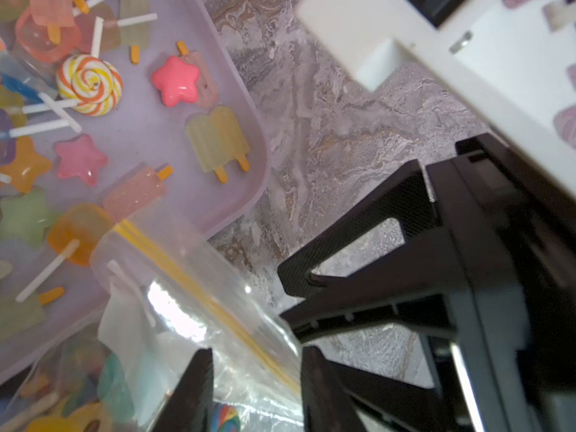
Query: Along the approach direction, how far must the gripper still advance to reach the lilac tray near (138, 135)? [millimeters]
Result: Around 89 mm.
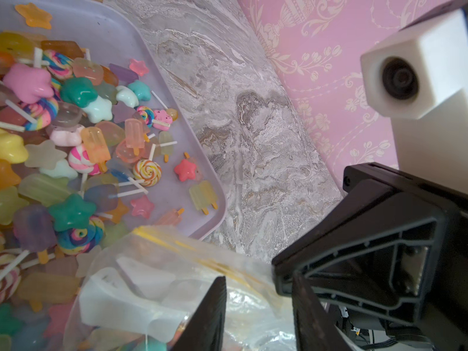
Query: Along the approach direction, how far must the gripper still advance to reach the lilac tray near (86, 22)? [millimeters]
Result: Around 195 mm.
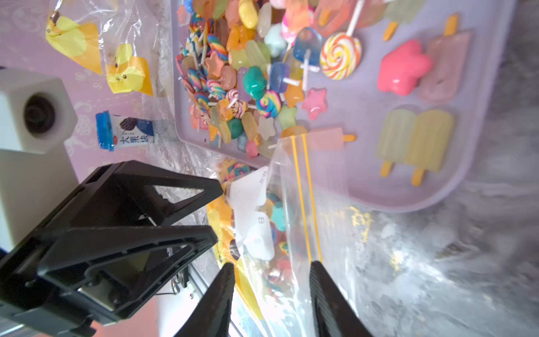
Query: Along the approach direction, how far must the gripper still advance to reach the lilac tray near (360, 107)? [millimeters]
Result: Around 62 mm.
